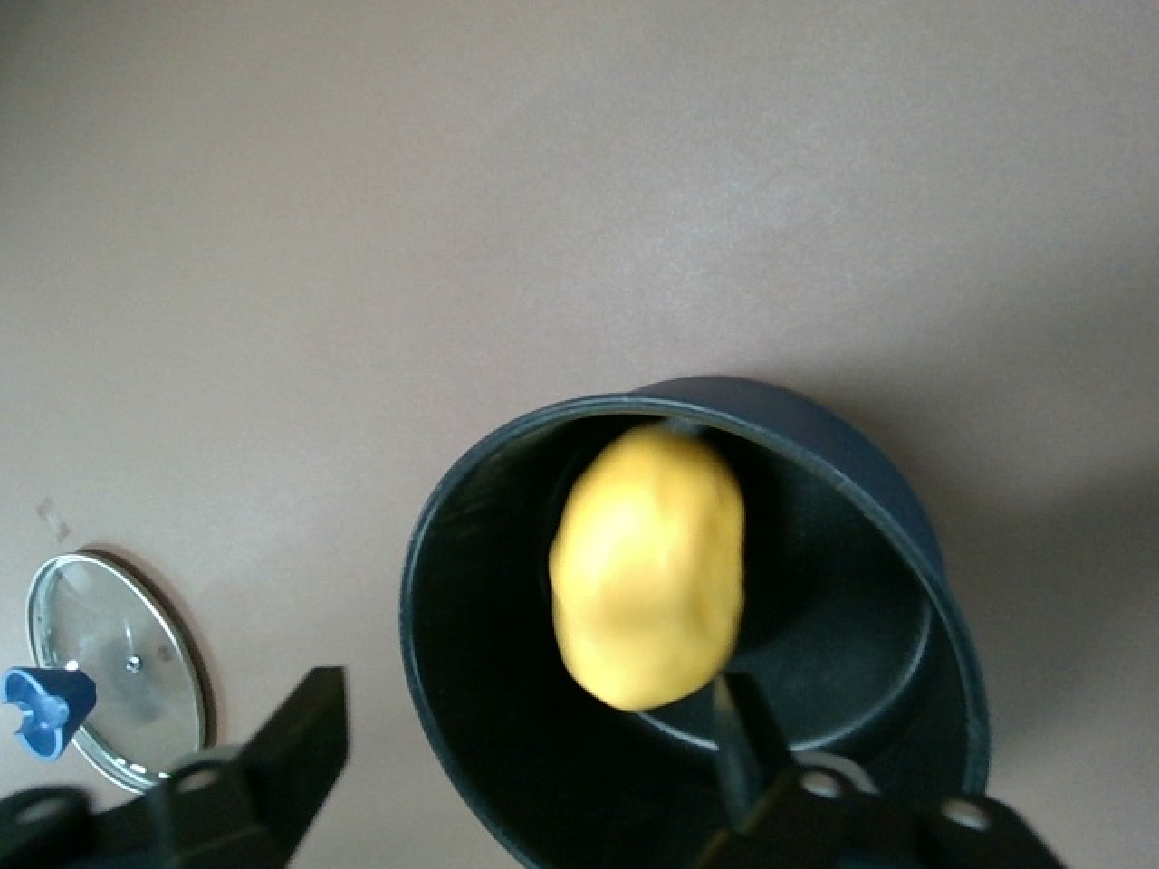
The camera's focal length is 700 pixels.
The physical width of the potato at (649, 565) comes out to 58 mm.
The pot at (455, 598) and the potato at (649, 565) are 80 mm apart.
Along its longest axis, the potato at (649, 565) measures 85 mm.
